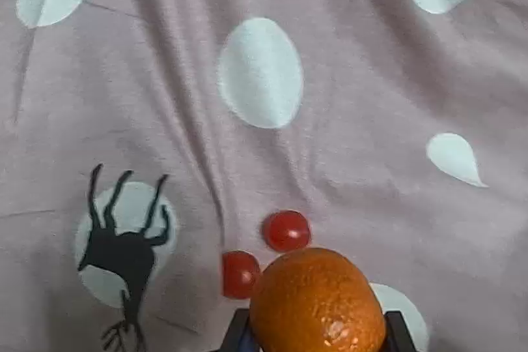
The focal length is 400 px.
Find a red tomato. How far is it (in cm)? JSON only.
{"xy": [287, 232], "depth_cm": 25.6}
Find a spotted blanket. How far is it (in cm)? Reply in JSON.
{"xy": [171, 20], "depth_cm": 20.6}
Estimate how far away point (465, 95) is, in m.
0.320
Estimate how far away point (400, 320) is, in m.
0.112
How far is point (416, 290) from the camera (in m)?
0.278
